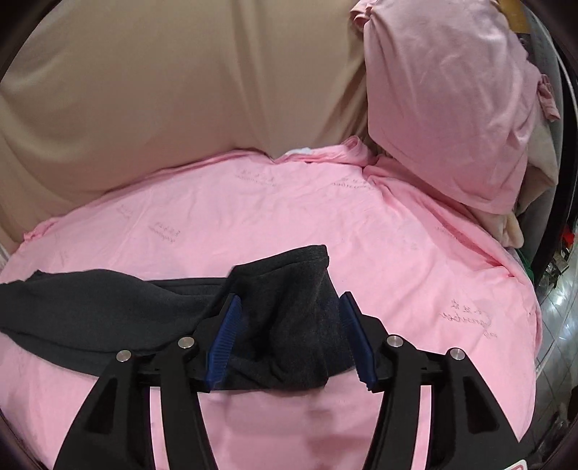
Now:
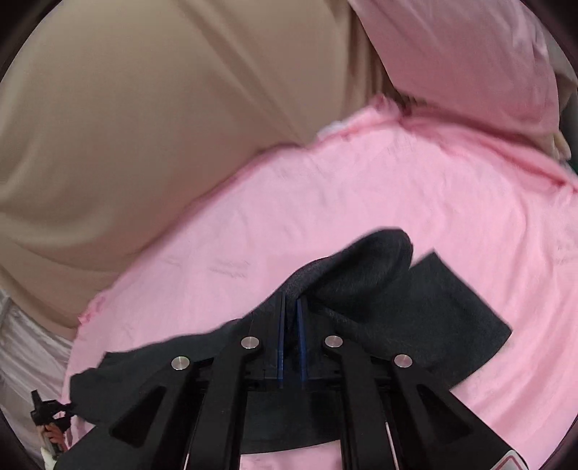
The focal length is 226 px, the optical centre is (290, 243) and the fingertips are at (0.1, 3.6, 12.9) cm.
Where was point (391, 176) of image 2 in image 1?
[323, 204]
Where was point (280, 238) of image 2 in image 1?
[212, 222]
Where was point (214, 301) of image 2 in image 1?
[140, 252]
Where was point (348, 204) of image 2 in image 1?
[277, 214]
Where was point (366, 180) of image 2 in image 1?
[303, 201]
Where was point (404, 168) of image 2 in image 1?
[338, 201]
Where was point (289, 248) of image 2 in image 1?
[213, 232]
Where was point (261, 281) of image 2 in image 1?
[182, 249]
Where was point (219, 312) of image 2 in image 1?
[141, 261]
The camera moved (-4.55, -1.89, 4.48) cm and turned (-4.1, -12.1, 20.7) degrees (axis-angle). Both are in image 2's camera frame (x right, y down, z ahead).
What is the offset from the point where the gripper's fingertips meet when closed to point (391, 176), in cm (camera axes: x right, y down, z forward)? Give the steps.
In image 1: (323, 204)
Lens distortion: too large to triangulate
Estimated depth ≈ 27.8 cm
Right of the camera ≈ 13.8 cm
Down from the camera ≈ -9.1 cm
From the fingertips = (right, down, depth) − fingertips = (13.8, -9.1, 27.8) − (0.1, 3.6, 12.9) = (13.7, -12.7, 14.9) cm
Would closing now pinch that exact spot? no
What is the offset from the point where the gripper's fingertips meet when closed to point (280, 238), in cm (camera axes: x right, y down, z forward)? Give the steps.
In image 1: (212, 222)
Lens distortion: too large to triangulate
Estimated depth ≈ 31.9 cm
Right of the camera = (x − centre x) × depth ÷ focal length = (280 − 290) × 31.9 ÷ 226 = -1.4 cm
Down from the camera = (y − centre y) × depth ÷ focal length = (238 − 243) × 31.9 ÷ 226 = -0.7 cm
From the fingertips = (right, down, depth) − fingertips = (-1.4, -0.7, 31.9) − (0.1, 3.6, 12.9) = (-1.5, -4.3, 19.0) cm
Would closing now pinch that exact spot? no
